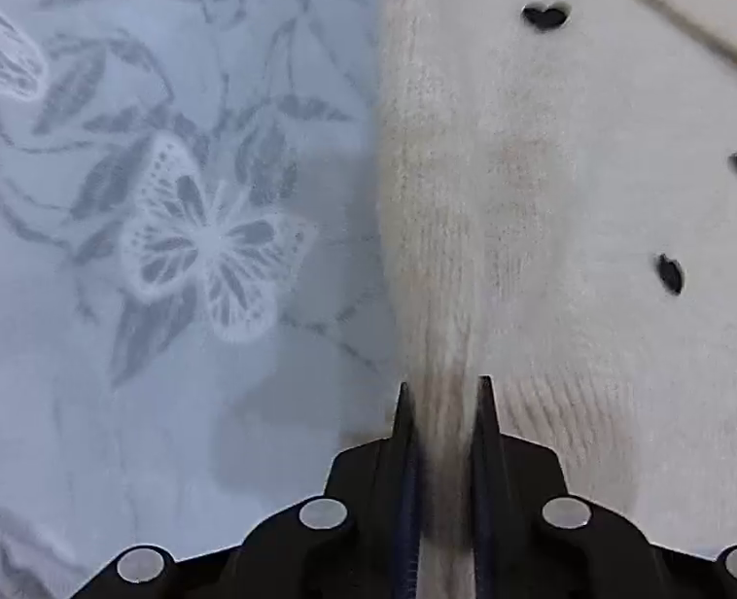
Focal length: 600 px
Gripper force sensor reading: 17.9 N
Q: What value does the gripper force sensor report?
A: 17.9 N
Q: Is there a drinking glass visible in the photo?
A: No, there is not.
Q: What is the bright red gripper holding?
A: The gripper is black, not red; it holds cream fabric.
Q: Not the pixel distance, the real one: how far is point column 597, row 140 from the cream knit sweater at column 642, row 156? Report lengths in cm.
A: Just about 2.7 centimetres.
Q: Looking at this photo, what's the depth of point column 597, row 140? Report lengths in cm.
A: The camera is 22.7 centimetres from point column 597, row 140.
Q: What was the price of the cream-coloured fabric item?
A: The price cannot be determined from the photo.
